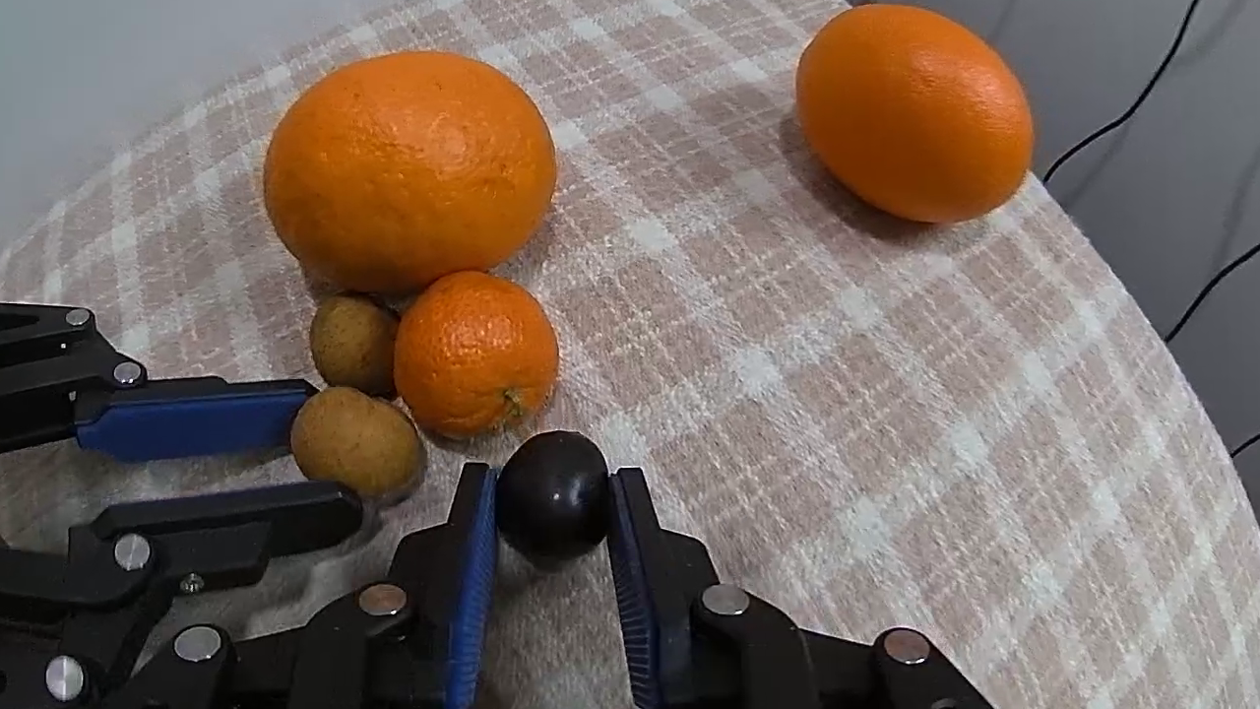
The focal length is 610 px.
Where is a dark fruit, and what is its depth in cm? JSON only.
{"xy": [553, 498], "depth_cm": 11.1}
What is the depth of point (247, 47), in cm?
22.1
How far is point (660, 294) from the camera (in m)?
0.158
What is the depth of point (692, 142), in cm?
18.3
